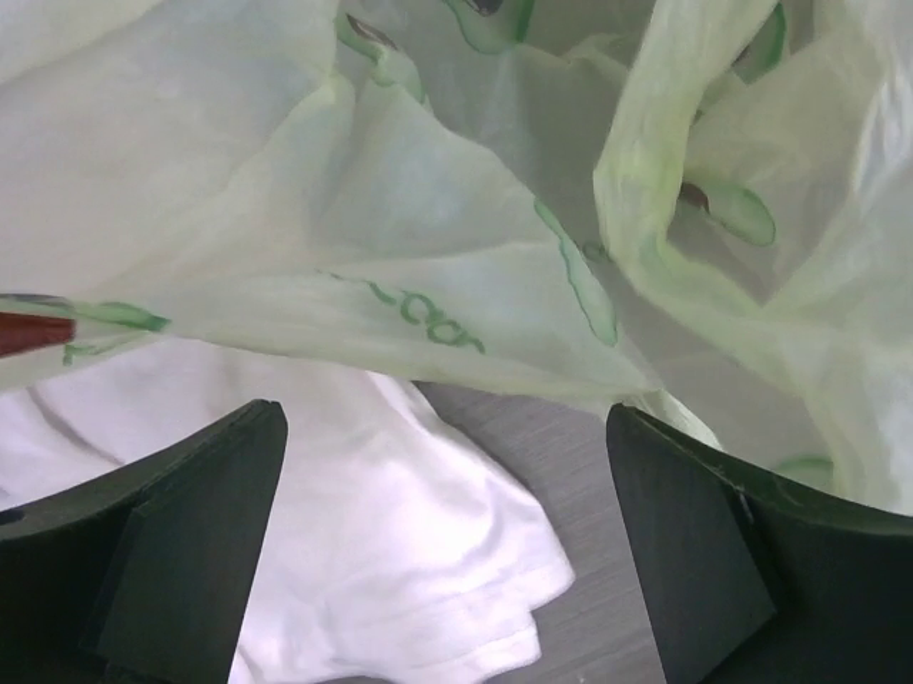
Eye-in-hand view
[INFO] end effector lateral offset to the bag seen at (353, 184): 1.5 in to the left
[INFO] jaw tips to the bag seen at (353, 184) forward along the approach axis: 4.3 in
